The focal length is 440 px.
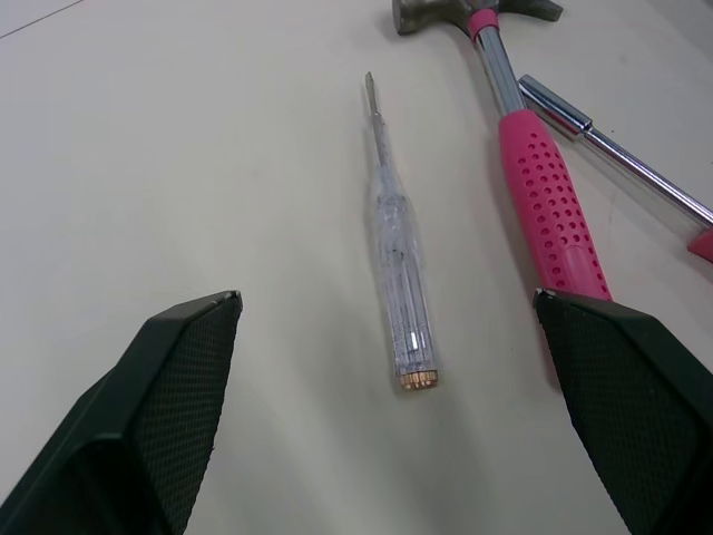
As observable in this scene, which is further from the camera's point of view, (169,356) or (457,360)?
(457,360)

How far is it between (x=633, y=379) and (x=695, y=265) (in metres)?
0.12

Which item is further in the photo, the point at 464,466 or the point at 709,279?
the point at 709,279

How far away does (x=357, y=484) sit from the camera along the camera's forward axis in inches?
5.15

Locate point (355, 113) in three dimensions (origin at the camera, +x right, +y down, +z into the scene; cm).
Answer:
(0.0, -6.5, 18.5)

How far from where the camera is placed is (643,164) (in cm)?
15.8

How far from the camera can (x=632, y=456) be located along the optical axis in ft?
0.22

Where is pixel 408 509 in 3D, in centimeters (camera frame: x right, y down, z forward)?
(1.6, 7.0, 12.7)

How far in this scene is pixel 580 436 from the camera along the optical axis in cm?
8.3

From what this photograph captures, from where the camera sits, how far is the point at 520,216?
0.15 metres

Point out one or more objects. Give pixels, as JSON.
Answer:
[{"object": "clear-bodied tester", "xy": [400, 261]}]

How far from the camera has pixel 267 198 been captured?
172 mm

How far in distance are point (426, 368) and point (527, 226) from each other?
6.2 cm

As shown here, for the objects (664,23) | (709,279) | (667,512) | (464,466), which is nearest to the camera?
(667,512)

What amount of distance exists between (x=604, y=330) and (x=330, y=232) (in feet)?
0.35

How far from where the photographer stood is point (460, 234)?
0.16 m

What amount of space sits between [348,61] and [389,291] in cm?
11.3

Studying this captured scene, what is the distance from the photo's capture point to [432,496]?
127mm
